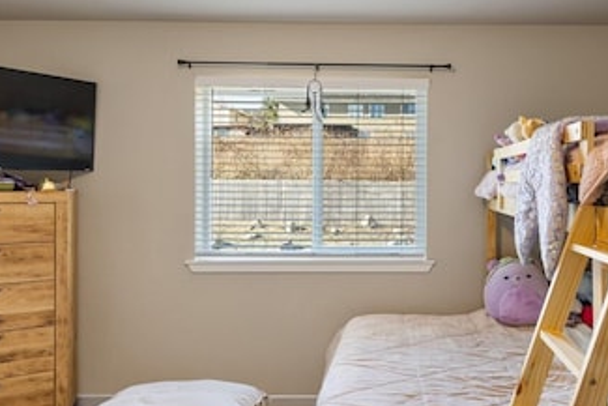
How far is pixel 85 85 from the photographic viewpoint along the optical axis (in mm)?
3386

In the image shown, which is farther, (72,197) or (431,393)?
(72,197)

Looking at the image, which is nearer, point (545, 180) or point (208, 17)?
point (545, 180)

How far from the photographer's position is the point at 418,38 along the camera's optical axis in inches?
126

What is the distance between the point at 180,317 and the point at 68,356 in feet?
1.93

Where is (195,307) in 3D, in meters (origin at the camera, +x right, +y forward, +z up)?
(-0.62, 3.47, -0.62)

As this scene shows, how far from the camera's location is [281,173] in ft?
11.2

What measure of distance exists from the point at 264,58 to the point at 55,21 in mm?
1251

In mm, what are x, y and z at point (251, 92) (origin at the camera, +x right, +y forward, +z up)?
(-298, 3421, 684)

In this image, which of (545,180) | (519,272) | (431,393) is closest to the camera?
(545,180)

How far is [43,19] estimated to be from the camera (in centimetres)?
350

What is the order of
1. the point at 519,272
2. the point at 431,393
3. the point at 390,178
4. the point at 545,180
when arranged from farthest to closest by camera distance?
1. the point at 390,178
2. the point at 519,272
3. the point at 431,393
4. the point at 545,180

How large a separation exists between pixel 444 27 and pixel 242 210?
167cm

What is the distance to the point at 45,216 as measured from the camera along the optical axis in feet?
10.3

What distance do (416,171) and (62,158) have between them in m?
2.01

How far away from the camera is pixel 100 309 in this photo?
356 centimetres

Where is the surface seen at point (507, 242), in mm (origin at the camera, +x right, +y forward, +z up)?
(1259, 3189, -242)

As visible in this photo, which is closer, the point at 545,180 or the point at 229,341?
the point at 545,180

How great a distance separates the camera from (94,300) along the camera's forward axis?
3561 millimetres

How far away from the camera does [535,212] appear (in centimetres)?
167

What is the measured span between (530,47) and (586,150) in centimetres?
202

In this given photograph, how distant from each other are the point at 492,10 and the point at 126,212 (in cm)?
245

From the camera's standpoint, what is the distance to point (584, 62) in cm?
305
